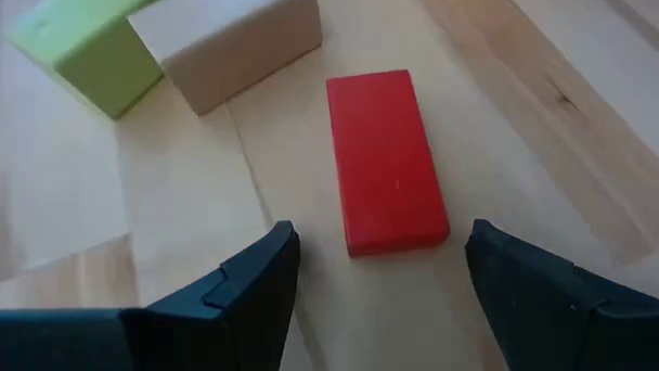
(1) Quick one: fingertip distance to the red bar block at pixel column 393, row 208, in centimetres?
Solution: 1.3
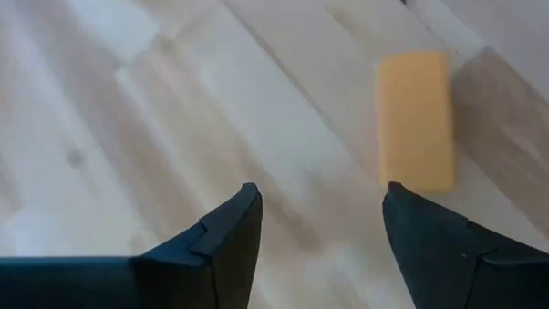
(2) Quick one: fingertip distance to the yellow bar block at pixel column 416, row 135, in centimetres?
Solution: 5.6
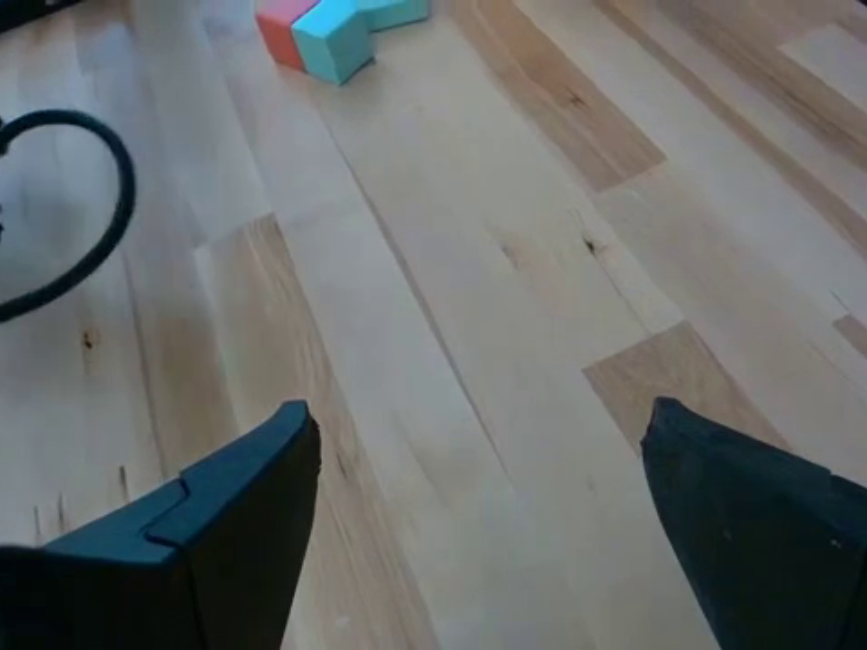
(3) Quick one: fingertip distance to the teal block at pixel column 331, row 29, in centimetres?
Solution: 28.3
